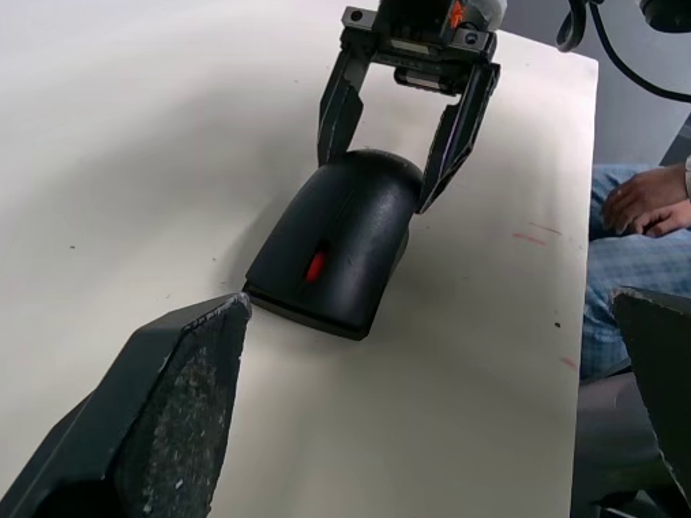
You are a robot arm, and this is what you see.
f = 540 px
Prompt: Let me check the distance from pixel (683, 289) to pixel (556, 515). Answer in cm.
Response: Around 78.7 cm.

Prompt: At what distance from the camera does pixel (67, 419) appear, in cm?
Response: I'd say 6.7 cm.

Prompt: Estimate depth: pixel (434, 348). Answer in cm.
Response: 23.0 cm, roughly.

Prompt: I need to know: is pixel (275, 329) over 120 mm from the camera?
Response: Yep

